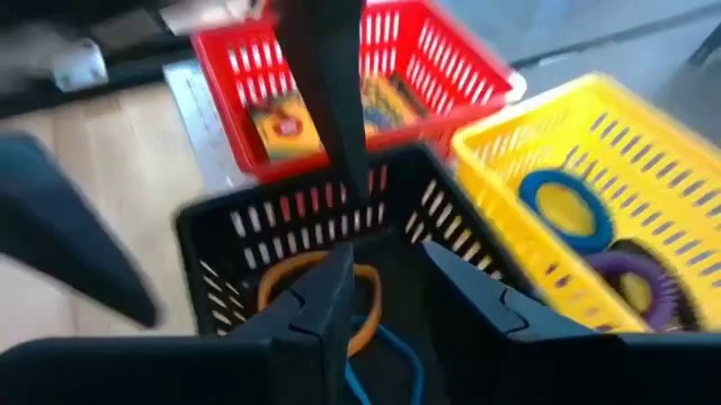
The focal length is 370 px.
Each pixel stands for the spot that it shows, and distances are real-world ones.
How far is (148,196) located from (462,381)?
368mm

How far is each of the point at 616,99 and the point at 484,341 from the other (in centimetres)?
19.4

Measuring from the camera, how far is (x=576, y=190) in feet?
0.69

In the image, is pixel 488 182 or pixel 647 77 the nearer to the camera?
pixel 488 182

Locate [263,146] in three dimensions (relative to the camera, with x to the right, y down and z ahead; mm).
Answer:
(-55, -31, 213)

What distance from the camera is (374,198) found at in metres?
0.18

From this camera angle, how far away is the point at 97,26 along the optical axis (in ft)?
0.32

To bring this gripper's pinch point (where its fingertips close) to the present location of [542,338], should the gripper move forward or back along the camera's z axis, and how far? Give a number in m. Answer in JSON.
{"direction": "back", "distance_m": 0.053}

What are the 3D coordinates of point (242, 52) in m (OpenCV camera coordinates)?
(-0.068, -0.088, 0.216)

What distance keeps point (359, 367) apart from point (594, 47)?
101.85 inches

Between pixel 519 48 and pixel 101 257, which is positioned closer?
pixel 101 257

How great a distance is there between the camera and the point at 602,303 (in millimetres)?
130

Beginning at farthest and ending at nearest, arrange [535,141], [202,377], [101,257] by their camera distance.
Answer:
[535,141]
[101,257]
[202,377]

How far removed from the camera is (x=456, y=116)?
0.18m

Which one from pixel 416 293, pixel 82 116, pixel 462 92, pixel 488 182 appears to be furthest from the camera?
pixel 82 116

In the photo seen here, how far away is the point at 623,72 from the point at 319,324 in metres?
2.55

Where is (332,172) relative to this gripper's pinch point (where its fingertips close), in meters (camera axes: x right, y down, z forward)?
(-0.021, -0.030, 0.048)

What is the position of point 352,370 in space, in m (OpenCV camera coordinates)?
(-0.003, 0.072, 0.154)

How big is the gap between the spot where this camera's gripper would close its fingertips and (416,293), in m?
0.08

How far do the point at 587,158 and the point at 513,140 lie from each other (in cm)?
6.2

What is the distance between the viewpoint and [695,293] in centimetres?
18.6

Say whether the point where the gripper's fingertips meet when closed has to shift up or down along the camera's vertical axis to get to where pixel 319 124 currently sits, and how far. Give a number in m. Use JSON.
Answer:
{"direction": "up", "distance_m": 0.045}

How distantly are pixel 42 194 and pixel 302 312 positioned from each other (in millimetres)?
85

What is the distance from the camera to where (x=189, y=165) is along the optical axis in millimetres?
386

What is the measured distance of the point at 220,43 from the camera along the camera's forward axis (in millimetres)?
204

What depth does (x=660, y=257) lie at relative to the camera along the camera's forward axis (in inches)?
7.16
